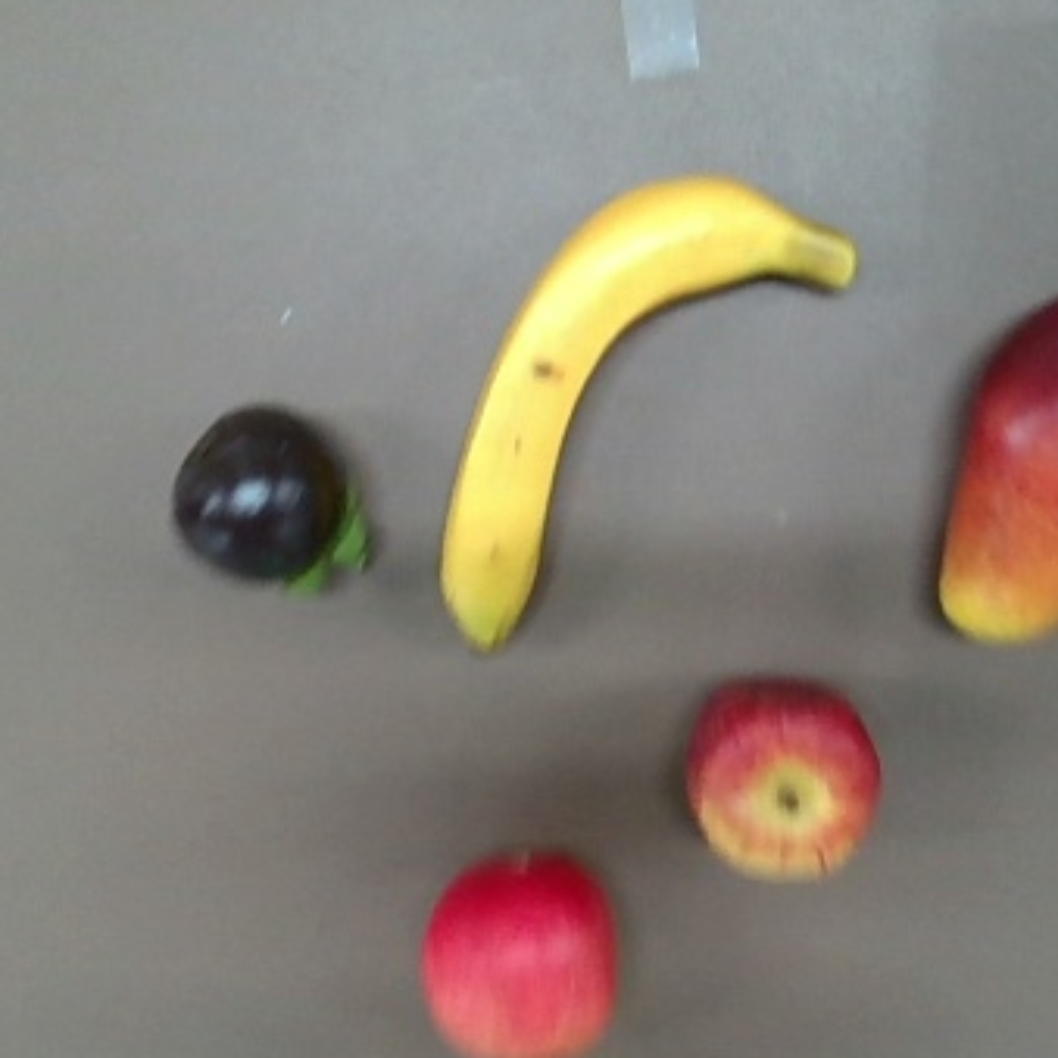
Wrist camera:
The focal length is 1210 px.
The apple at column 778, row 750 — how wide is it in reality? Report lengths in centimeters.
The physical width of the apple at column 778, row 750 comes out to 6.6 cm.
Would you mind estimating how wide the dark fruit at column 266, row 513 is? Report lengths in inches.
Side to side, the width of the dark fruit at column 266, row 513 is about 2.3 in.
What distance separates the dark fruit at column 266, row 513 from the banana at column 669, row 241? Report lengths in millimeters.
The actual distance between the dark fruit at column 266, row 513 and the banana at column 669, row 241 is close to 159 mm.
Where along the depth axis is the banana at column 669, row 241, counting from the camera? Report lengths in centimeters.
In camera coordinates, the banana at column 669, row 241 has a depth of 39.0 cm.
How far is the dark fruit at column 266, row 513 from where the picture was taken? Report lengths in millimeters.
From the viewpoint of this photo, the dark fruit at column 266, row 513 is 404 mm away.
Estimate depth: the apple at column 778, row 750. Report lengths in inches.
The apple at column 778, row 750 sits 16.2 in from the camera.
